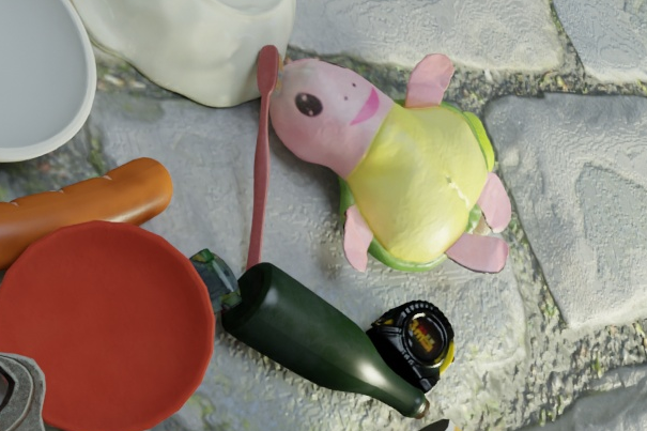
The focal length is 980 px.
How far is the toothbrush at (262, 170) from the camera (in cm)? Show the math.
Edges: (270, 45), (259, 263)
True span across the view: about 15.5 cm
Span in the image = sqrt((270 - 259)^2 + (263 - 45)^2) = 218 px
Distance = focal length * true span / span in the image = 980 * 15.5 / 218 = 69.7 cm
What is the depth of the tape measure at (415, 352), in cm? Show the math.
Edges: (374, 321), (437, 383)
True span across the view: about 6.9 cm
Span in the image = sqrt((437 - 374)^2 + (383 - 321)^2) = 88 px
Distance = focal length * true span / span in the image = 980 * 6.9 / 88 = 76.8 cm
